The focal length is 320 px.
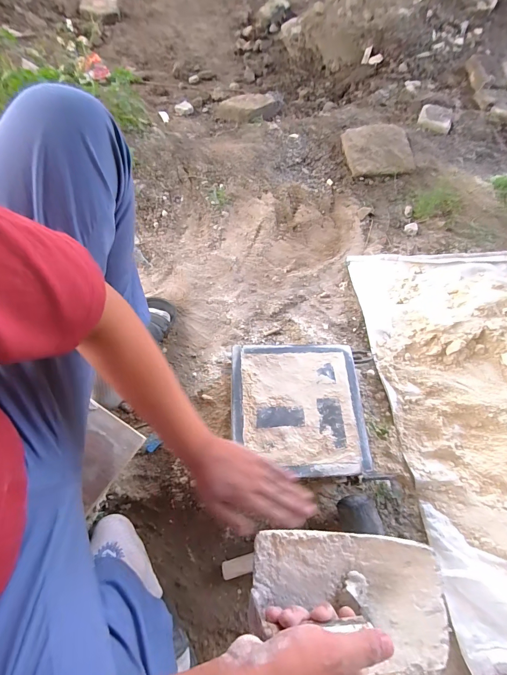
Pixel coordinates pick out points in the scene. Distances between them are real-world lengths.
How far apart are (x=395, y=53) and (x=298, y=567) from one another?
193.4 cm

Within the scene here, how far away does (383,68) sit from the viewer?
4.672 ft

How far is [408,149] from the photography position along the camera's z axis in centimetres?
103.4

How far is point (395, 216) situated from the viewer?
3.176 feet

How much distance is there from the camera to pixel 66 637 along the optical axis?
0.318 metres

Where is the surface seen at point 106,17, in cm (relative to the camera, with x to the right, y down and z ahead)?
(-79.5, -172.8, 173.8)

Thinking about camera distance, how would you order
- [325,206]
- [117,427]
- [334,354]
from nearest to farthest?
[117,427] → [334,354] → [325,206]

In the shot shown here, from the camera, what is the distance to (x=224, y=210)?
96.3 centimetres

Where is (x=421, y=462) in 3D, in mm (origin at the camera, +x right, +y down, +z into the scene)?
(347, 258, 666)

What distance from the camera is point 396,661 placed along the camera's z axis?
35.6cm

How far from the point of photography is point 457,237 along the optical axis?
0.933m

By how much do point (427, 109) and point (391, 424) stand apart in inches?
45.05

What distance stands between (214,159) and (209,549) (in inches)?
41.67

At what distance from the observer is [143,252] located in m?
0.888

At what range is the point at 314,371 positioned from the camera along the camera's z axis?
627 mm

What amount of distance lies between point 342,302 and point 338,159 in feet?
1.786

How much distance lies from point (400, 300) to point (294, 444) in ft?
1.623

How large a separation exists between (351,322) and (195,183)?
0.633m

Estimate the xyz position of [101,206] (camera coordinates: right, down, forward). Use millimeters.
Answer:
(-185, -160, 393)

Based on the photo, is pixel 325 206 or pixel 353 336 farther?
pixel 325 206

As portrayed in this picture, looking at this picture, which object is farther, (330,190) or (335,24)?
(335,24)

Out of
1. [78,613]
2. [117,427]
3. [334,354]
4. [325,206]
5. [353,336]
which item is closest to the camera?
[78,613]

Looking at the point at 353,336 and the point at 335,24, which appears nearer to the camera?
the point at 353,336
